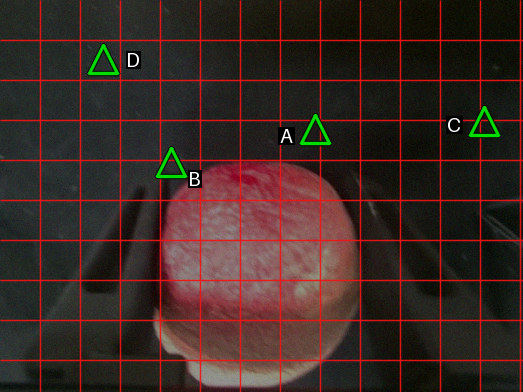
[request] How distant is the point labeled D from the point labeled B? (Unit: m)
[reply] 0.042 meters.
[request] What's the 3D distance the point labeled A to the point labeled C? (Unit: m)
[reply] 0.059 meters.
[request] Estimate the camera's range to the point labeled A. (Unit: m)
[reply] 0.128 meters.
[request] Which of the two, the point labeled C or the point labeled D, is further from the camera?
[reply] The point labeled C.
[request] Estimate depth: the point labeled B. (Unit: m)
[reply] 0.130 meters.
